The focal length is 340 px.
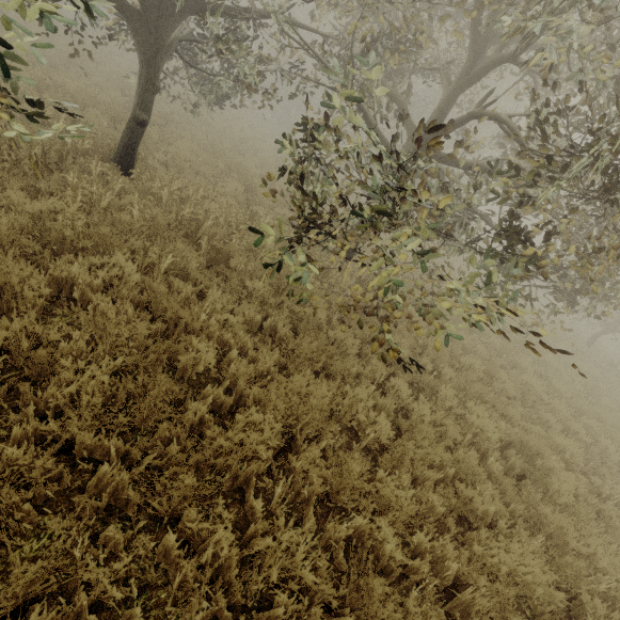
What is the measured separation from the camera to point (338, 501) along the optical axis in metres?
3.89

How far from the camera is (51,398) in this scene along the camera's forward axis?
2992 millimetres

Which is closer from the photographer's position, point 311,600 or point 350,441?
point 311,600

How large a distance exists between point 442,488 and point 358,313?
2604 mm

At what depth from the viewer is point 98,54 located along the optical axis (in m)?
17.4

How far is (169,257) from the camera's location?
16.9ft

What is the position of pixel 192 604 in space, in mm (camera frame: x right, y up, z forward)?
(-845, -2122, 2547)

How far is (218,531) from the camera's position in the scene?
2.80 m

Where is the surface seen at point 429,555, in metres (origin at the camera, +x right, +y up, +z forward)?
(1.29, -2.64, 3.78)

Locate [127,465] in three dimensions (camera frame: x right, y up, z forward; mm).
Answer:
(-1687, -1439, 3221)

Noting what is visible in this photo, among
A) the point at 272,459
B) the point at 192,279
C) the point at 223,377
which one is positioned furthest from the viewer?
the point at 192,279

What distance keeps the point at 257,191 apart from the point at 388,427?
28.7 ft

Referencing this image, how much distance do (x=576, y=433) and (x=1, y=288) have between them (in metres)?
11.6

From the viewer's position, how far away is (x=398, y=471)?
175 inches

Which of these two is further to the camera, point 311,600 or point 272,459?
point 272,459

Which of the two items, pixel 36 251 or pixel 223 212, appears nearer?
pixel 36 251

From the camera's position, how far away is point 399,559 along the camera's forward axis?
3430 millimetres

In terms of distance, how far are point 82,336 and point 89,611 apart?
2486 millimetres

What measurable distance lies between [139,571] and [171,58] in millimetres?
12665

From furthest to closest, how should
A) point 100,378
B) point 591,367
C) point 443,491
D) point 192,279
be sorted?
point 591,367 → point 192,279 → point 443,491 → point 100,378

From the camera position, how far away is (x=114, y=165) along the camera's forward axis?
7.24 metres

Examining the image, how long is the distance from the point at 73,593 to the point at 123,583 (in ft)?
1.10

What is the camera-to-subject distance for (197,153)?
471 inches
